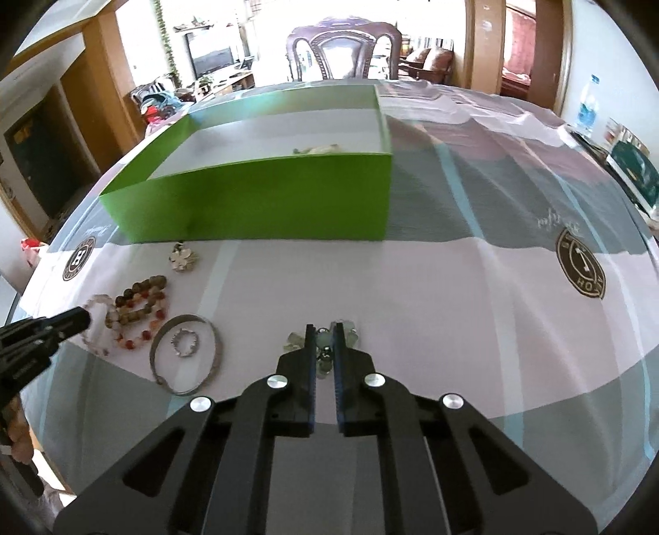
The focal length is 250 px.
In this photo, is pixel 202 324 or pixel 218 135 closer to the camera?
pixel 202 324

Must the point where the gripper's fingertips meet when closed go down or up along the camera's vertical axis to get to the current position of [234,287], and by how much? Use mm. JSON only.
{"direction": "up", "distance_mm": 22}

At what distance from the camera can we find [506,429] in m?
0.095

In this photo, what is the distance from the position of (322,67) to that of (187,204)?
36.63 inches

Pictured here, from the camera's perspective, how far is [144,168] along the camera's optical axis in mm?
231

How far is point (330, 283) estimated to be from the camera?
171mm

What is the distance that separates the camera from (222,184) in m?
0.157

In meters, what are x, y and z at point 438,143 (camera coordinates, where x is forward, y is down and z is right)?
(0.266, -0.155, 0.139)

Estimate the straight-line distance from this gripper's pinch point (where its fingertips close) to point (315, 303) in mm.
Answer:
38

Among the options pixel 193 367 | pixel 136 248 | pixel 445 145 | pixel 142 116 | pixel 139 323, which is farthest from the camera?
pixel 142 116

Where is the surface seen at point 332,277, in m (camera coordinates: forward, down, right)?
(0.174, 0.007, 0.004)

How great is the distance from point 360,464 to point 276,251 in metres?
0.158

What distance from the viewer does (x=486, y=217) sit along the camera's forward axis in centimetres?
19.2

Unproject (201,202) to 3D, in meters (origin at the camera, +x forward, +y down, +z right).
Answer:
(0.172, -0.049, -0.095)

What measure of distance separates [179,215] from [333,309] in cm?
14.7

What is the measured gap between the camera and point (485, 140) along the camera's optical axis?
0.278m

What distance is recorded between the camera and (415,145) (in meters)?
0.274

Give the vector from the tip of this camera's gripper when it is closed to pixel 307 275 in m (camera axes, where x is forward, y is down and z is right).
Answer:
(0.048, -0.031, -0.014)

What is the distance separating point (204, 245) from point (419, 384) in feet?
0.660

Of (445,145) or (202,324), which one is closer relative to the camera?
(202,324)

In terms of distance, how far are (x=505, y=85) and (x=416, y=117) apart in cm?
362.0

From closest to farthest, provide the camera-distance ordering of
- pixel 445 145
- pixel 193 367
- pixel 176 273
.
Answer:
pixel 193 367, pixel 176 273, pixel 445 145

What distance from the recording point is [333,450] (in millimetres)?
107

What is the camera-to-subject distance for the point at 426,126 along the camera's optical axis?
321 millimetres

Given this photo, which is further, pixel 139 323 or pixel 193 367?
pixel 139 323

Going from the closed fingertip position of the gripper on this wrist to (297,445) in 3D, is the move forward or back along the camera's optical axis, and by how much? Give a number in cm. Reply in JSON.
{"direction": "back", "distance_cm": 1.9}

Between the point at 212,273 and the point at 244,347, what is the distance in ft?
0.237
